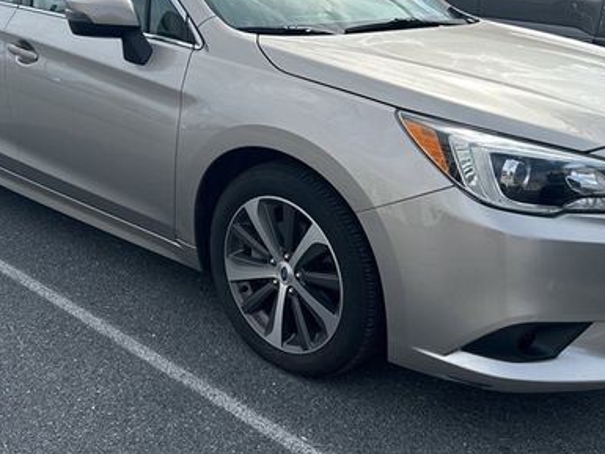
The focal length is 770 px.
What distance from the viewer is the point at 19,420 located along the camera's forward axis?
2655 mm

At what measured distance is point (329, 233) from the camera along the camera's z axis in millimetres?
2588

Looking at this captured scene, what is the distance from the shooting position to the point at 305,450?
2.54 m

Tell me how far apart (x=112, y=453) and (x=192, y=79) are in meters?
1.38

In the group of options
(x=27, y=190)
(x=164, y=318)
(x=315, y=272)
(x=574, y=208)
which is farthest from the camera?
(x=27, y=190)

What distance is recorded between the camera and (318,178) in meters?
2.62

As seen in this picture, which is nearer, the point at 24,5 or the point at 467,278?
the point at 467,278

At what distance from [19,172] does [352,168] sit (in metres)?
2.21

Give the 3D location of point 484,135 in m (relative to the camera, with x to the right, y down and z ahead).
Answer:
(0.55, -0.27, 2.31)

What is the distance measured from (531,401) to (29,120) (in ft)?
8.57

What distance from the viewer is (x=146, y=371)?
2974 mm

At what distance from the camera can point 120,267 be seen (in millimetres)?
3864

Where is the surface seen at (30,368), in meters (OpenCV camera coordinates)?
(-1.04, 0.54, 2.97)

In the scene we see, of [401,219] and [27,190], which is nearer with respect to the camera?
[401,219]

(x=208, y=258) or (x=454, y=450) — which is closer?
(x=454, y=450)

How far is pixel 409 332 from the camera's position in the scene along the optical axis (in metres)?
2.49

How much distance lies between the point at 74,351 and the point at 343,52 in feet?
5.19

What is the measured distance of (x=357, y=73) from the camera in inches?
101

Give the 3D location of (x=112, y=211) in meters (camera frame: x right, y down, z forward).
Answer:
(-0.85, -0.07, 3.45)

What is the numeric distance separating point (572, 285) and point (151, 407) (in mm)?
1484

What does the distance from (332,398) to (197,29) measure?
149 cm

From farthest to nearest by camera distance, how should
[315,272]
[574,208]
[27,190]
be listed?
1. [27,190]
2. [315,272]
3. [574,208]

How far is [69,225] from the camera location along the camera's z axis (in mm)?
4385
